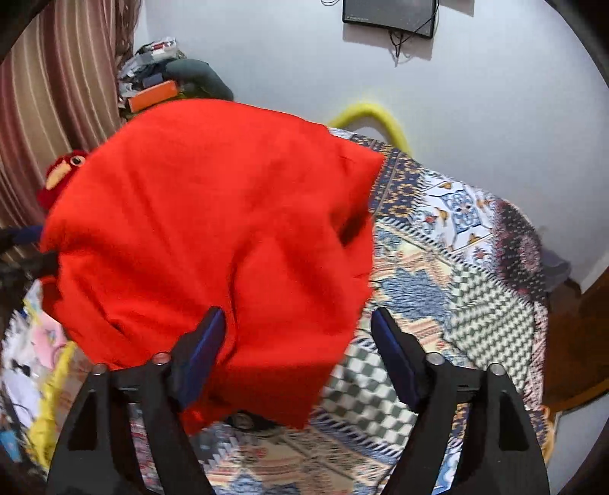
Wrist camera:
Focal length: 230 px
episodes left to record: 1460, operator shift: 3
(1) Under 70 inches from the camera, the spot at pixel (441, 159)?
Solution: Yes
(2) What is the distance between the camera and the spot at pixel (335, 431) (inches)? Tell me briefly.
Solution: It's 7.0 inches away.
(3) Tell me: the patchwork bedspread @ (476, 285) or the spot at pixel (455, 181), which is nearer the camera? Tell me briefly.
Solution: The patchwork bedspread @ (476, 285) is nearer the lens.
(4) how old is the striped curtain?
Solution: Can't tell the curtain's age from a photo.
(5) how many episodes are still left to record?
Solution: 1460 episodes
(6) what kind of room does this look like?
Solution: A bedroom
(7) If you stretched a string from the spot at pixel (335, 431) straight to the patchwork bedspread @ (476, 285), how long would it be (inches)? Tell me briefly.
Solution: roughly 12.7 inches
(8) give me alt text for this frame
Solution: A robot gripper holds up a bright red cloth above a bed with a patterned cover.
